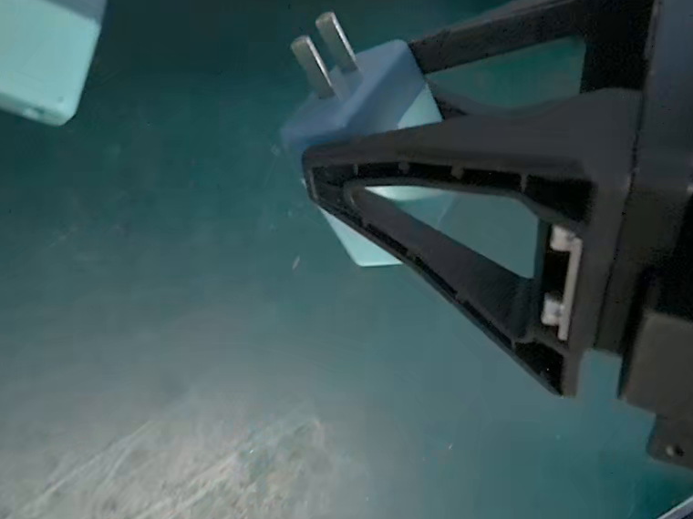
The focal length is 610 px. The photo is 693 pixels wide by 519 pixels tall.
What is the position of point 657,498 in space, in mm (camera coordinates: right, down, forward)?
(219, 155, 447)

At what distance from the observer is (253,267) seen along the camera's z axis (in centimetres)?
26.5

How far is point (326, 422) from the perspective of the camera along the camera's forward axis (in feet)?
0.950

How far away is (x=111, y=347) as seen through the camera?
9.23 inches

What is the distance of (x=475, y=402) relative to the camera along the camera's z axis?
0.342m

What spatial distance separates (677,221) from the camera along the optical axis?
99 millimetres

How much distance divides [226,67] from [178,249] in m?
0.073

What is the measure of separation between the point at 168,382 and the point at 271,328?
0.047m

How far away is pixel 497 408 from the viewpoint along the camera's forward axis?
352 millimetres

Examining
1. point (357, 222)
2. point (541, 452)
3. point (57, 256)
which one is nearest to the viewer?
point (357, 222)

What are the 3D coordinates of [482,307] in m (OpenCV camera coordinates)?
(0.030, 0.009, 0.137)

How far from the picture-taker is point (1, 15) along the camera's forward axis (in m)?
0.184

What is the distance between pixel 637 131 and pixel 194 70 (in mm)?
188

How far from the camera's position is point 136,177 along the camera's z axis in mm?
235

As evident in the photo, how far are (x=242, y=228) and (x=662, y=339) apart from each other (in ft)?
0.609

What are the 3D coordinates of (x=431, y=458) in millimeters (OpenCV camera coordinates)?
(44, 94, 326)

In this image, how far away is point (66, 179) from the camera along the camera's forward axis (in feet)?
0.726

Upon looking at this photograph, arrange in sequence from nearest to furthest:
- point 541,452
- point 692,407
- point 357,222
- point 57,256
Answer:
point 692,407 < point 357,222 < point 57,256 < point 541,452

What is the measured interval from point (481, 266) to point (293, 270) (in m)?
0.146

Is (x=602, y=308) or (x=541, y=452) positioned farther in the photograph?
(x=541, y=452)

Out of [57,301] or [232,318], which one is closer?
[57,301]

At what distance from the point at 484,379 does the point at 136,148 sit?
0.712 ft
